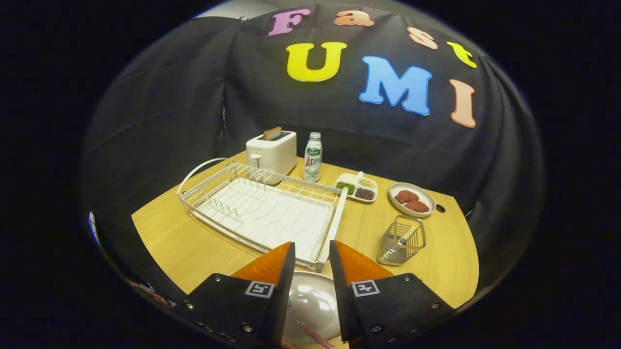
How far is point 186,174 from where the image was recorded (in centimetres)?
71.2

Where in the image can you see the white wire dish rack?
(262, 214)

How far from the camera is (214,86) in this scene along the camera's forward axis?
609mm

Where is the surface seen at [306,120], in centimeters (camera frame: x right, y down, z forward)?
(-4.0, -33.3, 72.0)

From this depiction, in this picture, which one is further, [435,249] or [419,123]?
[419,123]

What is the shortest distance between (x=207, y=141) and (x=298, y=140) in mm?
568

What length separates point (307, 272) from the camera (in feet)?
0.80

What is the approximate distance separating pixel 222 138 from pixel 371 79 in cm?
95.7

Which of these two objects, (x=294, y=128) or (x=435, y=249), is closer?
(x=435, y=249)

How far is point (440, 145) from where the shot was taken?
1.871 feet

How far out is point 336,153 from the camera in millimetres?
766

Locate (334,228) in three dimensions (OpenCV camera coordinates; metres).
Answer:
(0.035, 0.103, 0.285)

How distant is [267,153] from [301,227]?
265 mm

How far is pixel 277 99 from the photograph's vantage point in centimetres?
69.1

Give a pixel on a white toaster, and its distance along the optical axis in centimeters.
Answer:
(271, 152), 46.0 centimeters

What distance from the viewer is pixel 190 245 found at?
0.26 meters

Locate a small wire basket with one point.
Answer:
(401, 240)

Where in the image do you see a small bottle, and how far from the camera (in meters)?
[313,157], 0.525 meters

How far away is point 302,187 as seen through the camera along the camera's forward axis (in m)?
0.53

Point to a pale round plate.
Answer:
[310, 303]

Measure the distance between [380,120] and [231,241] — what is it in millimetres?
746

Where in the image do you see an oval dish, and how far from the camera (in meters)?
(411,198), 0.496 meters

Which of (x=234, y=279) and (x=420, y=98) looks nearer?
(x=234, y=279)
